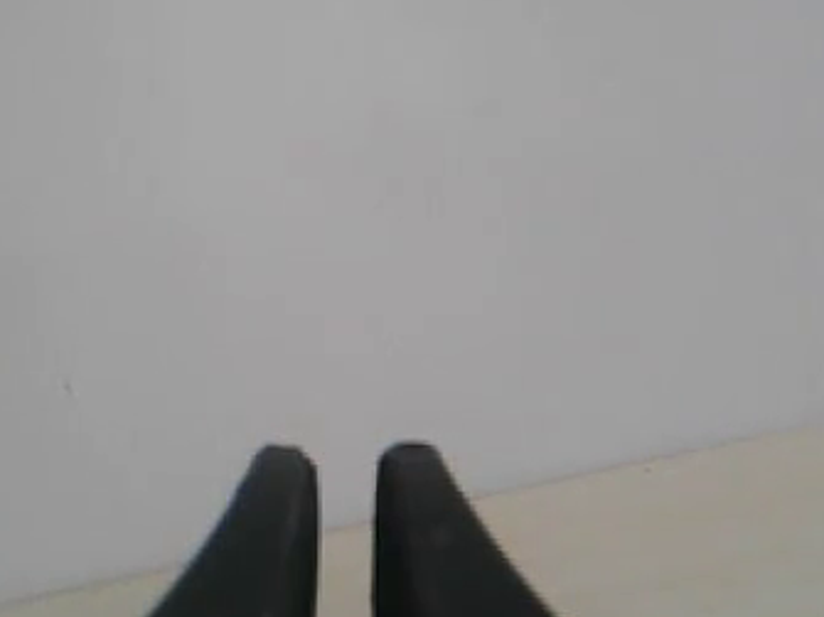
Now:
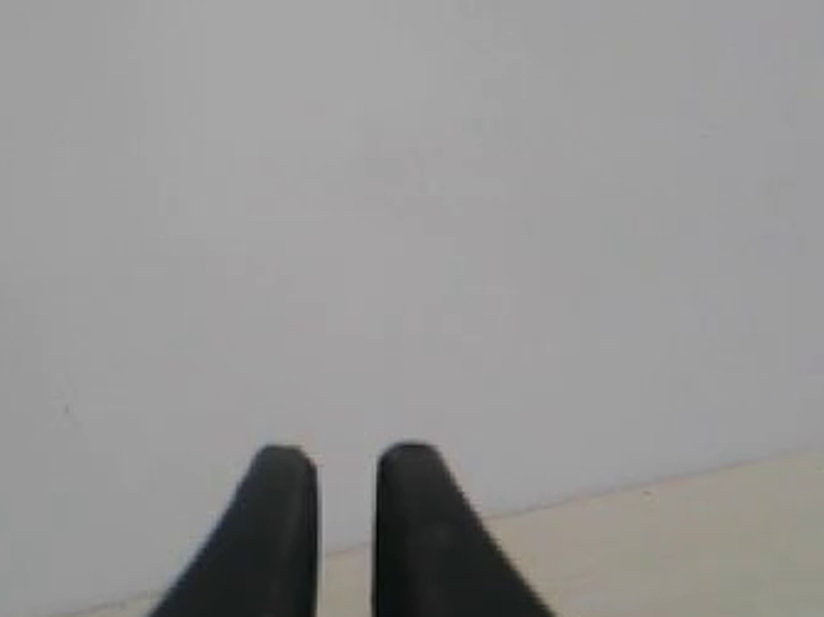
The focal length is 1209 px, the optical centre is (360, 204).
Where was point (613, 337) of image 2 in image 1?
[615, 315]
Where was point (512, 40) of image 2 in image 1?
[514, 15]
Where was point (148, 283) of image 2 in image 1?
[148, 261]
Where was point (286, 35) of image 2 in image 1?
[286, 11]
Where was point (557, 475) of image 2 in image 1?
[557, 452]
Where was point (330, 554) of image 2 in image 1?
[331, 530]
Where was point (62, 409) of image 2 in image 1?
[62, 386]
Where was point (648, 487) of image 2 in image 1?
[648, 464]
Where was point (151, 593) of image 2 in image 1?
[152, 569]
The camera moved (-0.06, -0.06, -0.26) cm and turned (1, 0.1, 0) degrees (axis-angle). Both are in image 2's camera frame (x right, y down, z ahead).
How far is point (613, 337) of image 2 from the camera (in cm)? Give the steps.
In image 1: (615, 315)
Lens distortion: small
Without the rotation = (615, 315) rotated by (-1, -0.1, 0) degrees = (613, 336)
Parallax in y = 336 - 337 = -1 px, too small to triangulate
Estimated depth ~ 59.6 cm
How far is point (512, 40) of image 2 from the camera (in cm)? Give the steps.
In image 1: (514, 15)
Lens distortion: small
Without the rotation = (514, 15) rotated by (-1, -0.1, 0) degrees = (511, 37)
Parallax in y = 37 - 40 = -3 px, too small to triangulate
Estimated depth ~ 54.1 cm
